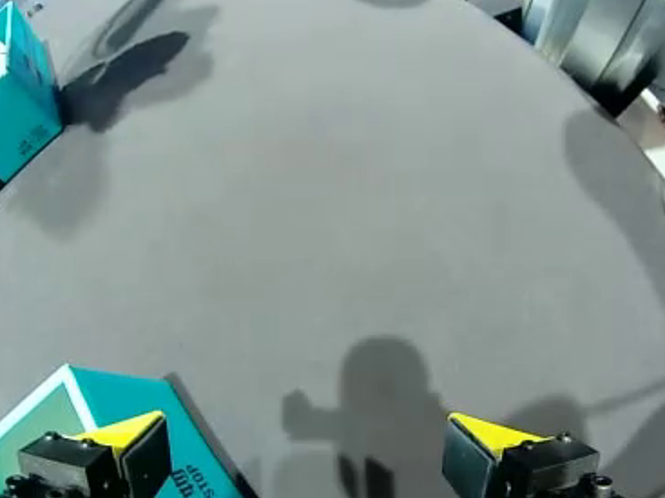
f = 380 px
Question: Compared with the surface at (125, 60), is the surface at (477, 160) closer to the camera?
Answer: Yes.

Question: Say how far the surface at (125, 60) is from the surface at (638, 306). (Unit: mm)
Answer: 748 millimeters.

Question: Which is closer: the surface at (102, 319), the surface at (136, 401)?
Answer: The surface at (136, 401).

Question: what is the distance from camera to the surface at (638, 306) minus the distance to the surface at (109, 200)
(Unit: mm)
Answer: -72 millimeters.

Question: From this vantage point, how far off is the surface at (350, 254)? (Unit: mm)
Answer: 344 millimeters.

